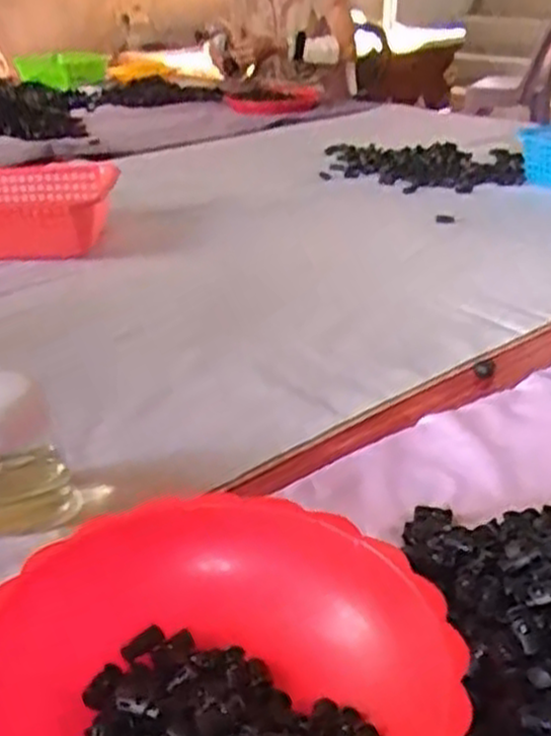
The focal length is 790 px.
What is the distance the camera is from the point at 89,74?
2.17 m

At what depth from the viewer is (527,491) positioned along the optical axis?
0.61 m

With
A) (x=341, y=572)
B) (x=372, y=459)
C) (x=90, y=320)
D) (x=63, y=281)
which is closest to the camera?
(x=341, y=572)

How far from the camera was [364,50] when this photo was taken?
247.4cm

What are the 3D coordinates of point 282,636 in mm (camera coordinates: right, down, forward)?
(4, 152, 437)

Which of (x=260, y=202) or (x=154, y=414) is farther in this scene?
(x=260, y=202)

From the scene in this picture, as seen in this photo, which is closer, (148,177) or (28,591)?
(28,591)

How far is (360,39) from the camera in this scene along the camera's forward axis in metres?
2.42

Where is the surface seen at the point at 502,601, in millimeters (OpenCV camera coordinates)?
(129, 133, 444)

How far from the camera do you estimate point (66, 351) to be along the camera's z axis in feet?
2.64

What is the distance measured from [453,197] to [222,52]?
1259 millimetres

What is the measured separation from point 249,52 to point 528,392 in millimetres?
1823

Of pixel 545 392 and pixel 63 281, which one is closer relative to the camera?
pixel 545 392

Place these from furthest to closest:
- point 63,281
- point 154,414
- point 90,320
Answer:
1. point 63,281
2. point 90,320
3. point 154,414

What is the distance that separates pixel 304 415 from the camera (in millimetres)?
708

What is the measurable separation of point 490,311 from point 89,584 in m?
0.60

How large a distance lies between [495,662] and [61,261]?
777 millimetres

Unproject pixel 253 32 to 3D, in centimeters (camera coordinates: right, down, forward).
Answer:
(-6.2, -89.6, 224.7)

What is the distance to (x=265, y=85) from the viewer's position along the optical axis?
241.1 cm

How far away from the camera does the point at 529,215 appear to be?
1234mm

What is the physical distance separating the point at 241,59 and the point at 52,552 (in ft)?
7.12

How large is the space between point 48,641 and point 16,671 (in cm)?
2.8

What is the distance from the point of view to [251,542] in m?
0.44
